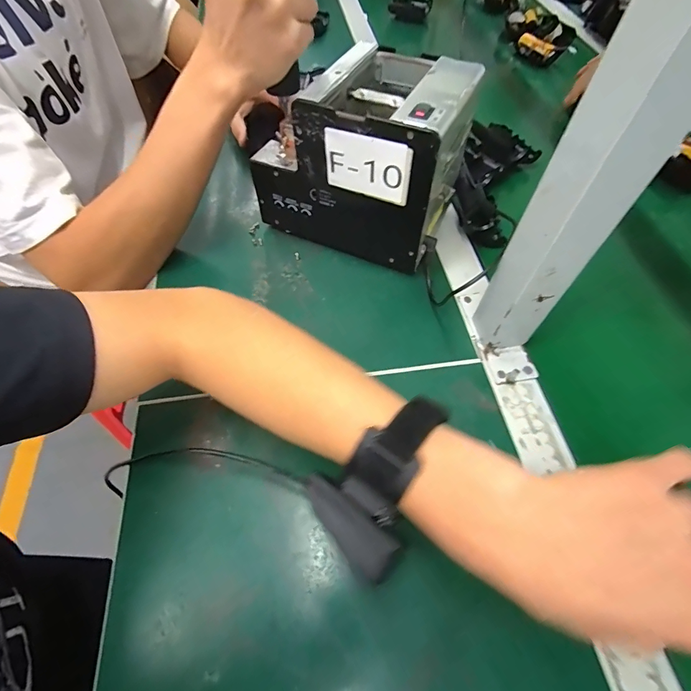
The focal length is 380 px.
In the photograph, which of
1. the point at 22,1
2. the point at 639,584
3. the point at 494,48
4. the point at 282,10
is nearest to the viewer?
the point at 639,584

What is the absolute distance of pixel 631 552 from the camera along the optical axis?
0.555 feet

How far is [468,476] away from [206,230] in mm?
384

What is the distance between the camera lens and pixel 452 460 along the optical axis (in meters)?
0.201

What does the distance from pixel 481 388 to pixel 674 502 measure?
157 mm

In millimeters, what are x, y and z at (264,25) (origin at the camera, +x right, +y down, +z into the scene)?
(-62, -245, 291)

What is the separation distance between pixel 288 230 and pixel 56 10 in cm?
33.2

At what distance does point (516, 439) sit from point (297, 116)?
12.30 inches

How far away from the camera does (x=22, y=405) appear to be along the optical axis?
7.19 inches

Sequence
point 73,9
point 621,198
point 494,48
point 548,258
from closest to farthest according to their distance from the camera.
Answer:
point 621,198 < point 548,258 < point 73,9 < point 494,48

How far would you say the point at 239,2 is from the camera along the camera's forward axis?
282mm

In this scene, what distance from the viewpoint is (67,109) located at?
41.1cm

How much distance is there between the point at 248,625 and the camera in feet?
0.794

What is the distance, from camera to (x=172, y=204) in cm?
34.9

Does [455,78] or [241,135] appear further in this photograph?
[241,135]

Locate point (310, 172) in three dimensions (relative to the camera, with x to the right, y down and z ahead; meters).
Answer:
(-0.032, -0.158, 0.347)

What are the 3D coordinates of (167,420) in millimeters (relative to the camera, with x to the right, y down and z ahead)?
(-145, 61, 310)

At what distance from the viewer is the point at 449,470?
0.655ft

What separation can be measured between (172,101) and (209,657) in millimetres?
420

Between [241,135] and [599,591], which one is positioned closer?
[599,591]

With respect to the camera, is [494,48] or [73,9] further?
[494,48]

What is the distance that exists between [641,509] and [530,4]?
948 mm

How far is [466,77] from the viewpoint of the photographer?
0.314 m
